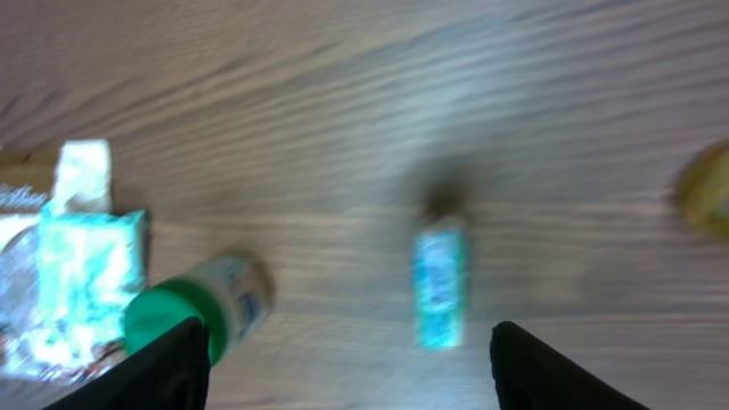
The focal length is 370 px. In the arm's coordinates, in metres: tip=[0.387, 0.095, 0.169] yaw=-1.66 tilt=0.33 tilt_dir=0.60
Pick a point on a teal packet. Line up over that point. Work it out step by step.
Teal packet: pixel (439, 263)
Spot straight below the gripper: (414, 210)
Offset right in the picture: about 0.019 m
Offset up in the picture: about -0.018 m
Picture right, in the arm's axes = (cos(yaw), sin(yaw)) = (cos(-1.66), sin(-1.66)) = (-0.089, -0.996)
Picture up, in the arm's axes = (-sin(yaw), cos(yaw)) = (0.996, -0.089)
Move = offset right * picture right + offset up * picture up = 0.019 * (-0.089, -0.996) + (-0.018) * (0.996, -0.089) = (-0.020, -0.017) m
Target = tip + move = (0.387, 0.095) + (-0.020, -0.017) = (0.367, 0.078) m
Distance to move = sqrt((-0.020)^2 + (-0.017)^2) = 0.026 m
Lined up to begin with (within 0.02 m)? 0.026 >= 0.02, so no
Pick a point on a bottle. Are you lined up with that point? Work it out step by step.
Bottle: pixel (219, 294)
Spot straight below the gripper: (414, 210)
Offset right in the picture: about -0.122 m
Offset up in the picture: about -0.051 m
Picture right, in the arm's axes = (cos(yaw), sin(yaw)) = (cos(-1.66), sin(-1.66)) = (-0.089, -0.996)
Picture up, in the arm's axes = (-sin(yaw), cos(yaw)) = (0.996, -0.089)
Move = offset right * picture right + offset up * picture up = -0.122 * (-0.089, -0.996) + (-0.051) * (0.996, -0.089) = (-0.040, 0.126) m
Target = tip + move = (0.387, 0.095) + (-0.040, 0.126) = (0.347, 0.221) m
Distance to move = sqrt((-0.040)^2 + 0.126^2) = 0.132 m
Lined up (within 0.02 m)? 0.132 >= 0.02, so no
